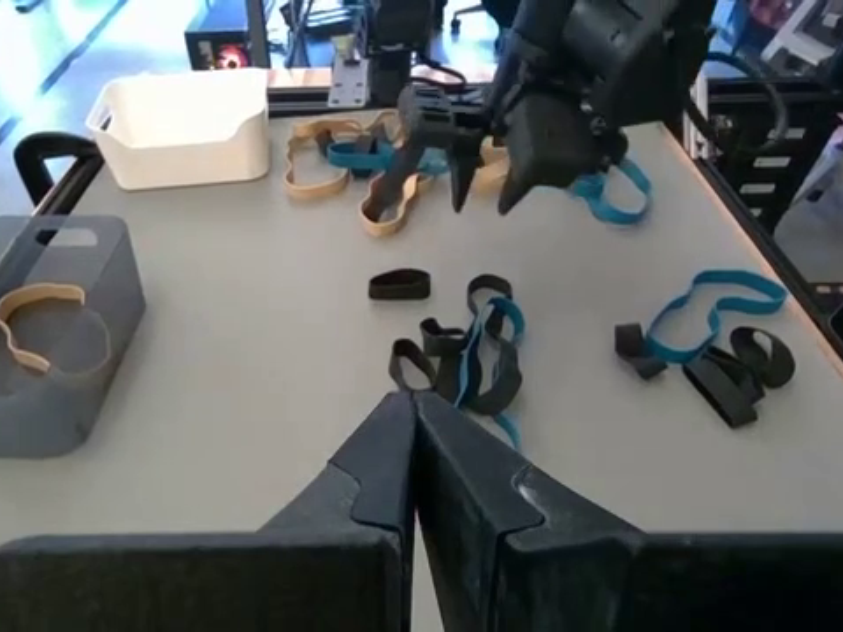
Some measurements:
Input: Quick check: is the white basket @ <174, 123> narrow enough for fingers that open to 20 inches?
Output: yes
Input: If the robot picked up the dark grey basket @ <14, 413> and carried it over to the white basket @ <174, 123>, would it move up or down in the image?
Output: up
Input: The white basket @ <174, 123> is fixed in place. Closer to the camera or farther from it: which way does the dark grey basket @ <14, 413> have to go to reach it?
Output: farther
